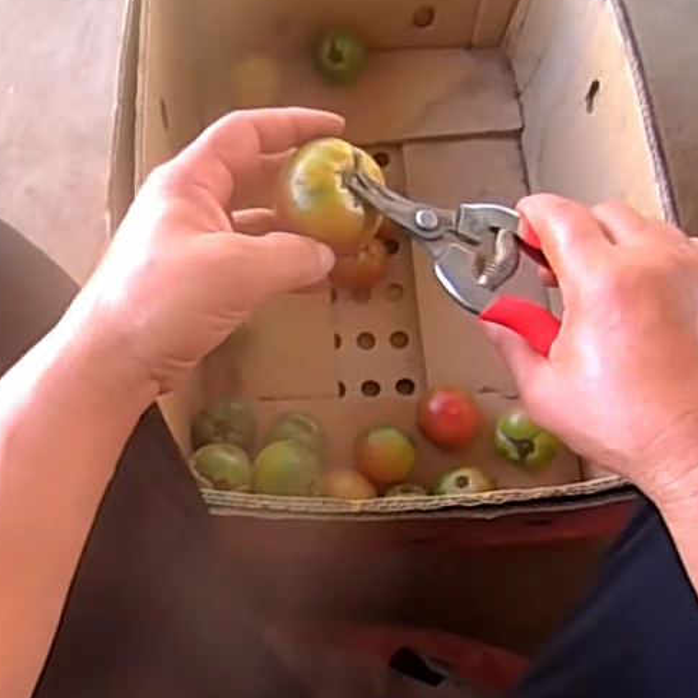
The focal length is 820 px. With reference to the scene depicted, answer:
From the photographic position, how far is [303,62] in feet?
2.586

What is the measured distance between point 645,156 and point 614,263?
30.5 cm

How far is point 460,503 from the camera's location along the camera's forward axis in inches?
19.09

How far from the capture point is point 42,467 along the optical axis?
0.275 m

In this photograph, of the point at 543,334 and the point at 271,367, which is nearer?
the point at 543,334

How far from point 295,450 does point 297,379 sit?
0.122 metres

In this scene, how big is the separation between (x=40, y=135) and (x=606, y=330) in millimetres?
711

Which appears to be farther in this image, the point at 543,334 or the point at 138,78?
the point at 138,78

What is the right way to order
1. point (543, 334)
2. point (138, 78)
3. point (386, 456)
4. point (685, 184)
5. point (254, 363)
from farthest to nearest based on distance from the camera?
point (685, 184) → point (254, 363) → point (386, 456) → point (138, 78) → point (543, 334)

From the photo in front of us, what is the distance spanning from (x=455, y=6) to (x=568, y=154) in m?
0.210

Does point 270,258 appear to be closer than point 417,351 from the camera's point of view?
Yes

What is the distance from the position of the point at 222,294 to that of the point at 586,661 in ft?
0.802

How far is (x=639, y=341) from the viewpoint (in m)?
0.297

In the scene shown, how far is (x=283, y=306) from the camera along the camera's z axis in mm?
743

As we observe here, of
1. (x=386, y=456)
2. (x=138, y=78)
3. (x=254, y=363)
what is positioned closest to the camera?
(x=138, y=78)

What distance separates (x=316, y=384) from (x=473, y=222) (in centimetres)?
39.5

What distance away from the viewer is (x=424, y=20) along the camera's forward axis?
823 millimetres

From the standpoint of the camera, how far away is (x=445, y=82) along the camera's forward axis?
0.834 metres

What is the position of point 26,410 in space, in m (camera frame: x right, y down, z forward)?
(-0.111, 0.021, 0.275)

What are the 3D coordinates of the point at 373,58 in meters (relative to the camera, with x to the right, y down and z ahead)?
(0.025, -0.304, 0.852)

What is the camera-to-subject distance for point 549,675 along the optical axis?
0.396 meters

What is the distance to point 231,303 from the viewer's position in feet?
0.972

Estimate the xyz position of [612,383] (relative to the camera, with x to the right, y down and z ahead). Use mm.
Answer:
(95, 12, 302)
